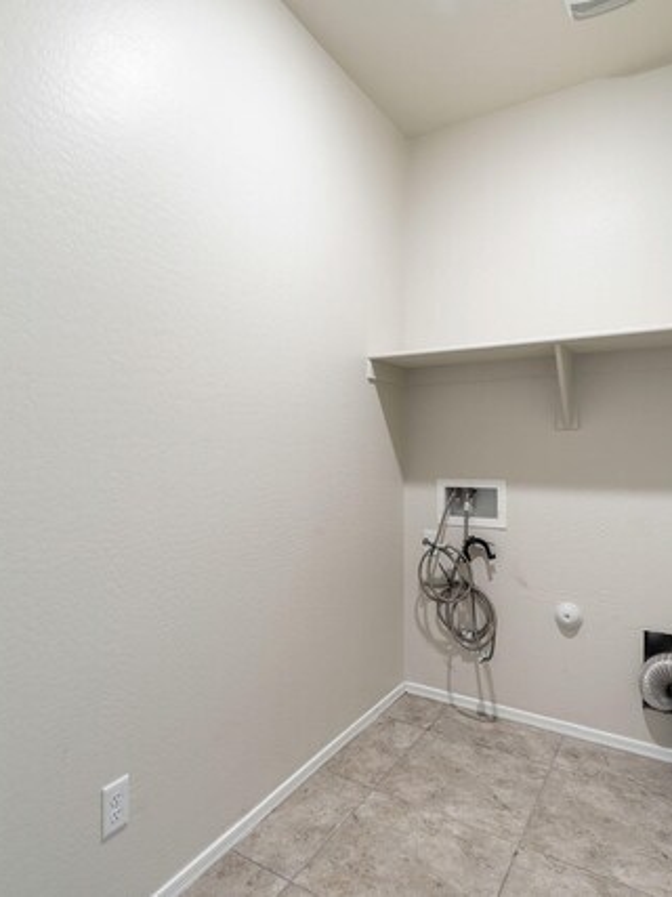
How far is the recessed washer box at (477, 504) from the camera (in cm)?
237.3
